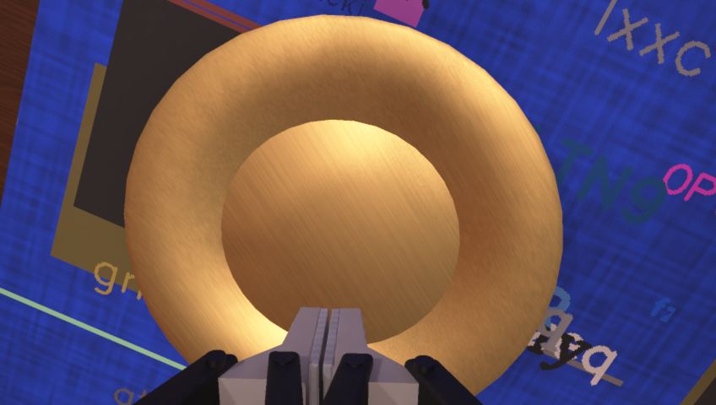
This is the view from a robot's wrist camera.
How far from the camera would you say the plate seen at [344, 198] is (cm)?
25.5cm
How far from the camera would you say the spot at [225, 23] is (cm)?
24.0cm
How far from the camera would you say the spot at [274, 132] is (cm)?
24.8cm
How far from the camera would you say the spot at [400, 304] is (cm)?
26.8cm
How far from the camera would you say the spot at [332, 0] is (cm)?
23.1cm
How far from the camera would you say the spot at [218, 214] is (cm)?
26.4cm
